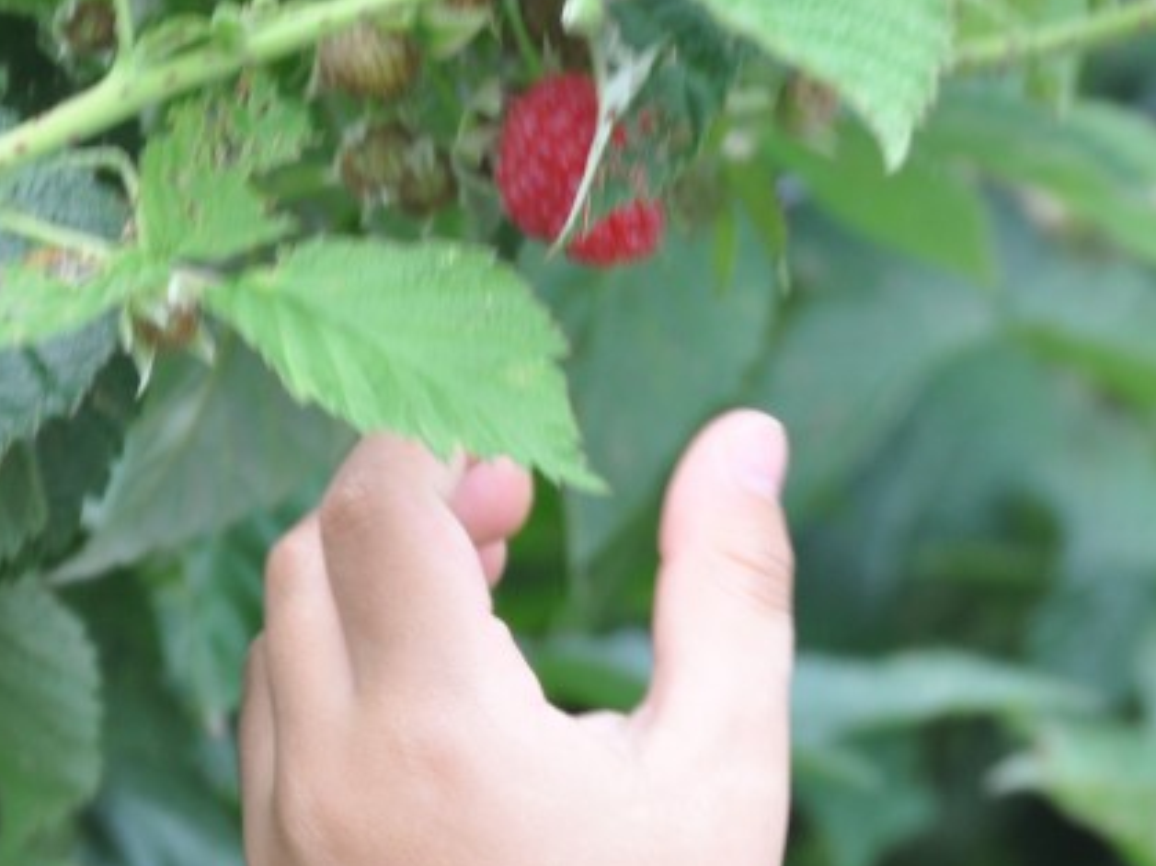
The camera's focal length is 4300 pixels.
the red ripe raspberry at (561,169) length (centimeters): 2.3
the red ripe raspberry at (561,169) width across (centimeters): 1.6
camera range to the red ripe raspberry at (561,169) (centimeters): 49.9
